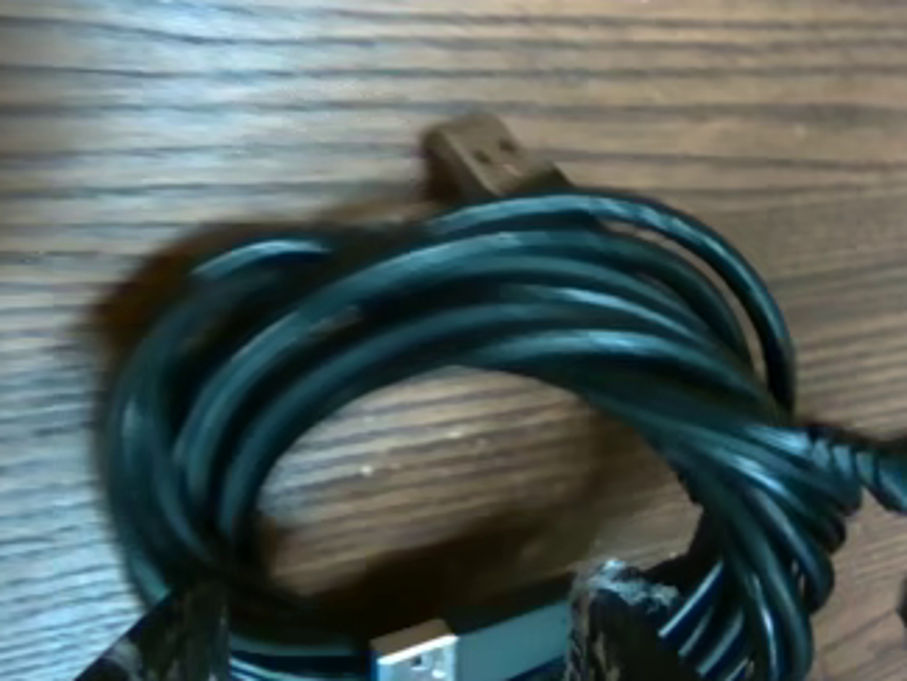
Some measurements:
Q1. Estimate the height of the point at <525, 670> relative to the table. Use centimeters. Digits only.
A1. 2.5

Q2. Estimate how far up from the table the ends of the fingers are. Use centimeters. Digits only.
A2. 5.6

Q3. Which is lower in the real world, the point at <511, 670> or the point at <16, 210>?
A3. point at <16, 210>

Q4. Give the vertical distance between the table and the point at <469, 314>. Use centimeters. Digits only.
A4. 2.1

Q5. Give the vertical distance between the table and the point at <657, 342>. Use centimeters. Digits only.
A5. 2.9

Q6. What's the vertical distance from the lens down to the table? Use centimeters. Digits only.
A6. 13.0

